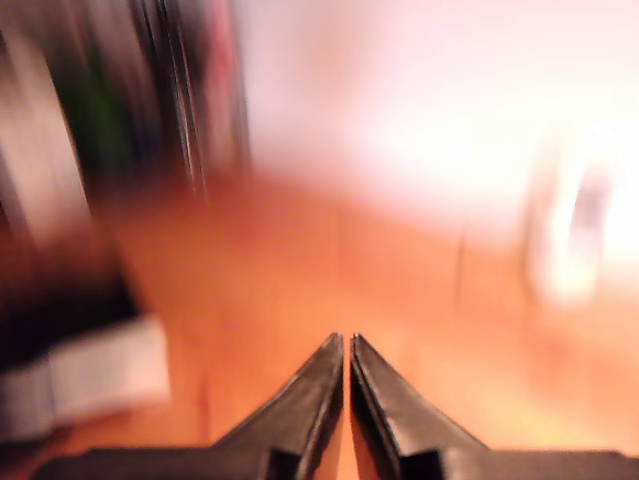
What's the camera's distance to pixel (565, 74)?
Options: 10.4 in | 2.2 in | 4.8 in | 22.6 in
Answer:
22.6 in
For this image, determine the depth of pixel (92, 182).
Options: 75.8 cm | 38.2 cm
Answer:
75.8 cm
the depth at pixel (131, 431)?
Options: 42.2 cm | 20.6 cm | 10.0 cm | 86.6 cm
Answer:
42.2 cm
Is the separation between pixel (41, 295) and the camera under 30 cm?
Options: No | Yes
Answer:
No
